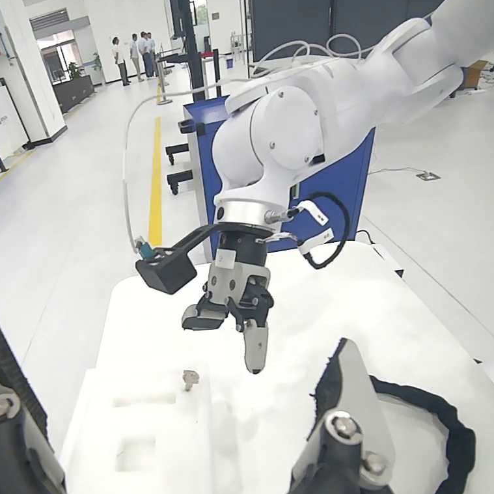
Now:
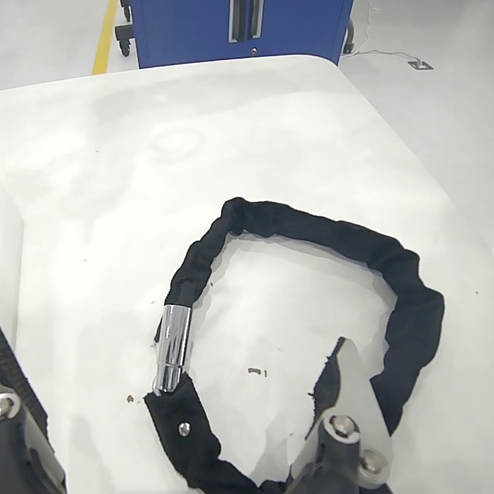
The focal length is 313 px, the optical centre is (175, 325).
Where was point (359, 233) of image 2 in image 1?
[420, 393]
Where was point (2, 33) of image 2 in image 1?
[73, 179]
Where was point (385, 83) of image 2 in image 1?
[399, 196]
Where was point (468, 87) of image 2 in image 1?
[476, 189]
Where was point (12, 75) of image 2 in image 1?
[85, 214]
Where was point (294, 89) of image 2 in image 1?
[349, 273]
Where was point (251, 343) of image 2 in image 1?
hidden
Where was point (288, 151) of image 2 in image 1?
[358, 326]
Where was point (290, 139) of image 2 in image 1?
[357, 316]
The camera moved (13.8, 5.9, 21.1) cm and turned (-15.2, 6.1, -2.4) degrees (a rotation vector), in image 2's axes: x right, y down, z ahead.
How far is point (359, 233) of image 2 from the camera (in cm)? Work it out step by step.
Same point in image 1: (420, 393)
Lens distortion: too large to triangulate
Estimated depth ≈ 22.6 cm
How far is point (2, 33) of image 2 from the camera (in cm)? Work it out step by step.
Same point in image 1: (73, 179)
Lens distortion: too large to triangulate
Estimated depth ≈ 263.8 cm
